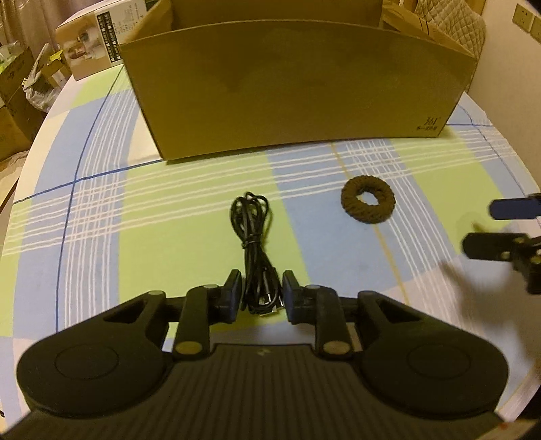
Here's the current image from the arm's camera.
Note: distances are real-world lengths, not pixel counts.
How much distance lies between the spot at pixel x=221, y=281 and the spot at pixel x=237, y=242, point to point?

3.5 cm

What depth would a depth sensor at the camera report for the spot at pixel x=346, y=235?

20.7 cm

Give me the range from the camera to the white printed box. Don't guess: give "missing" if it isn't shown.

31.3 cm

Locate an open cardboard box with one point. Don't guess: give "missing" if it isn't shown.

x=298, y=84

